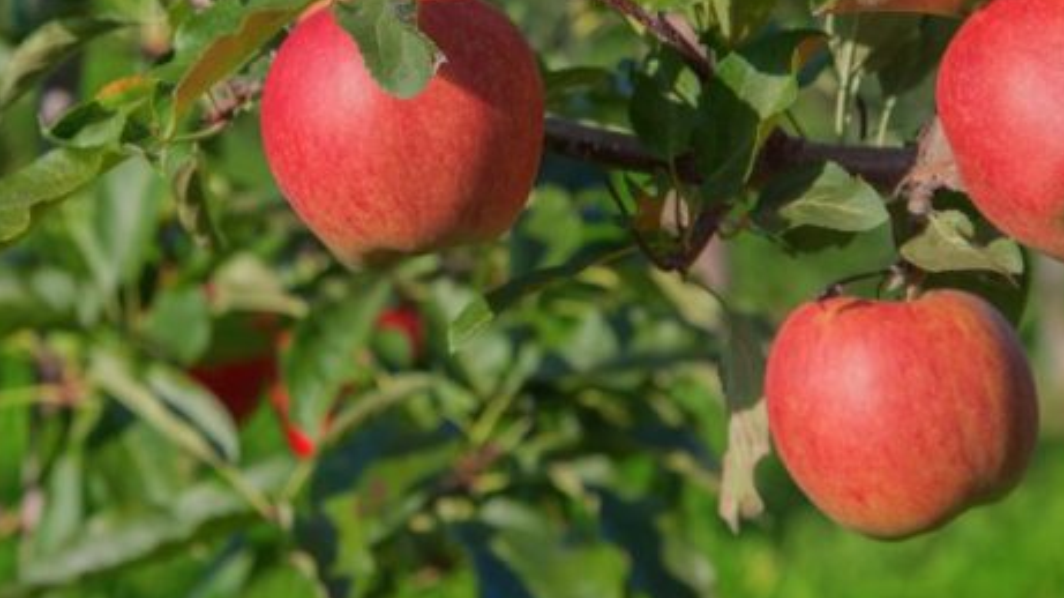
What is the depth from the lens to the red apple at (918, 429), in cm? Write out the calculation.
Opposite edges: (766, 410), (1039, 410)
True size across the line of sight ≈ 7.4 cm
Size in pixels = 1039 - 766 = 273 px
Focal length ≈ 6450 px
Depth = focal length × true size / size in pixels = 6450 × 7.4 / 273 = 174.8 cm
